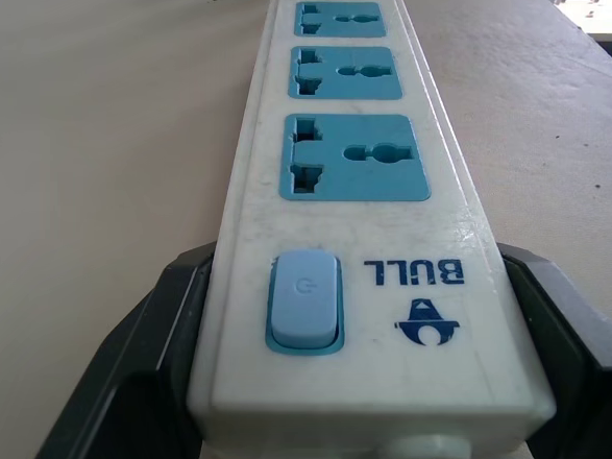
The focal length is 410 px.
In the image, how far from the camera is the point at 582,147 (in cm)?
15.2

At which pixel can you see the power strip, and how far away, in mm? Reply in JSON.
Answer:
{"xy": [353, 191], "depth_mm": 90}

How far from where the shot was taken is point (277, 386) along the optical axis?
0.204ft

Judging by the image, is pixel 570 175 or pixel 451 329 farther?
pixel 570 175

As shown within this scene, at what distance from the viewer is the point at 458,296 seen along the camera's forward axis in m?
0.072

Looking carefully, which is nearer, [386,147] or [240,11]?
[386,147]

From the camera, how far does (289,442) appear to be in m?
0.067

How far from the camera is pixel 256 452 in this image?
2.75 inches

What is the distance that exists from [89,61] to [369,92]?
150 mm

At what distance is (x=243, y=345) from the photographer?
0.218 feet

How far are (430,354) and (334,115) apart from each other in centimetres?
6.8

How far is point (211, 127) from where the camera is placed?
0.518ft

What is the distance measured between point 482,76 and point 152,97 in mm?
147

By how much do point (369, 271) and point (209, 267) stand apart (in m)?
0.031

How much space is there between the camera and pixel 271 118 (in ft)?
0.362

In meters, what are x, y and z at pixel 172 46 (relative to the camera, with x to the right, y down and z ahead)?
(-0.067, -0.092, 0.204)

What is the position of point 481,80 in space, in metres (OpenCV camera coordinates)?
(0.080, -0.068, 0.185)

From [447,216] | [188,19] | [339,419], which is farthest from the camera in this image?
[188,19]
